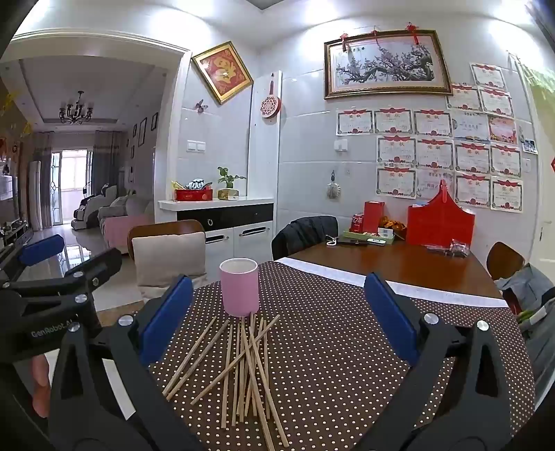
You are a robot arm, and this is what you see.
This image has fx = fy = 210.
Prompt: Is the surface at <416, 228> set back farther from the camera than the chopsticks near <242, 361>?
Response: yes

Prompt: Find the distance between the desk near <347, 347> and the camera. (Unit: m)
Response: Maybe 0.315 m.

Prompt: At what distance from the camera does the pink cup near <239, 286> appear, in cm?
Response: It's about 40.2 cm away.

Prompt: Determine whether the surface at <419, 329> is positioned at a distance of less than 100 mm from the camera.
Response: yes

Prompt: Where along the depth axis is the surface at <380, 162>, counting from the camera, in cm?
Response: It's 126.2 cm away.

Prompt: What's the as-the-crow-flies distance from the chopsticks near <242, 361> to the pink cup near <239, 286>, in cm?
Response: Roughly 15.8 cm in a straight line.

